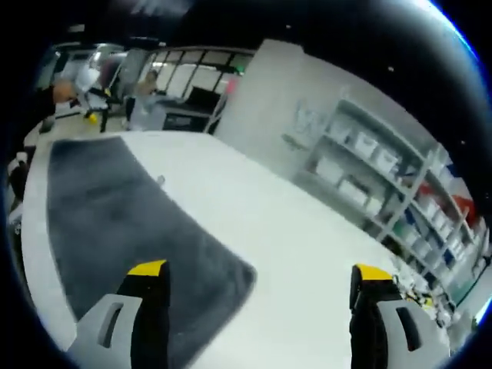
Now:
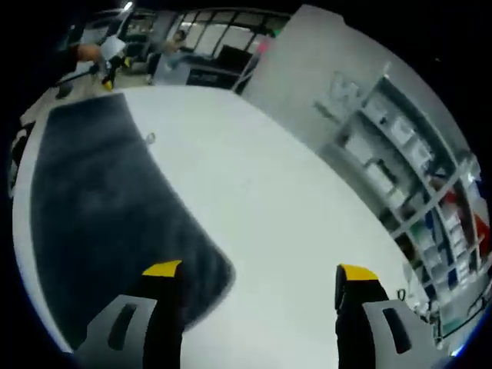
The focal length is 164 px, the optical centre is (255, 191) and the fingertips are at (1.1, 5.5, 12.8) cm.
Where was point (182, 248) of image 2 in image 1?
[211, 262]
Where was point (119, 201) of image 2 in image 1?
[146, 230]
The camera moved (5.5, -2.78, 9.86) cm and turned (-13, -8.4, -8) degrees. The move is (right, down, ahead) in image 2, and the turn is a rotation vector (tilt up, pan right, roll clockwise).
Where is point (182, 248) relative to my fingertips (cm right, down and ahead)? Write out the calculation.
Same point in image 1: (211, 262)
Lens distortion: large, but it mostly cancels out here
With the camera's turn undone = (211, 262) rotated by (13, 8.4, 8) degrees = (232, 215)
Shift in x = 232 − 182 = 50 px
Pixels from centre = 232 − 255 = -23 px
Depth = (focal length × move right − pixels from centre × move ahead) ÷ shift = (164 × 5.5 − (-23) × 9.86) ÷ 50 = (902 − (-226.78)) ÷ 50 = 1128.78 ÷ 50 = 22.6 cm
Right of the camera ≈ -11.3 cm
Down from the camera ≈ 9.0 cm
Offset = (right, down, depth) − fingertips = (-11.3, 9.0, 22.6) − (1.1, 5.5, 12.8) = (-12.4, 3.5, 9.8) cm
Would closing now pinch that exact spot? no
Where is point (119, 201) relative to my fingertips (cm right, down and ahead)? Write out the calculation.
Same point in image 1: (146, 230)
Lens distortion: too large to triangulate
Estimated depth ≈ 19.8 cm
Right of the camera ≈ -22.1 cm
Down from the camera ≈ 1.7 cm
Offset = (right, down, depth) − fingertips = (-22.1, 1.7, 19.8) − (1.1, 5.5, 12.8) = (-23.2, -3.8, 7.0) cm
Would closing now pinch that exact spot? no
